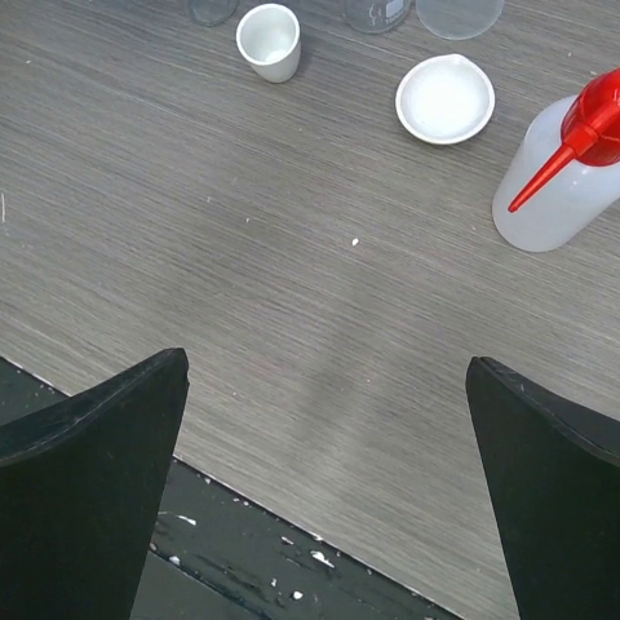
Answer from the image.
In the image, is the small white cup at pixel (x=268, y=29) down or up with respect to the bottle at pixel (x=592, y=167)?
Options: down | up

up

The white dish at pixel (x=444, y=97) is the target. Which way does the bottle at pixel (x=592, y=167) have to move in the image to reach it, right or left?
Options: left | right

left

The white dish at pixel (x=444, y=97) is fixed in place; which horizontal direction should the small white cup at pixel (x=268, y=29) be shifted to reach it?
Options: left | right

right

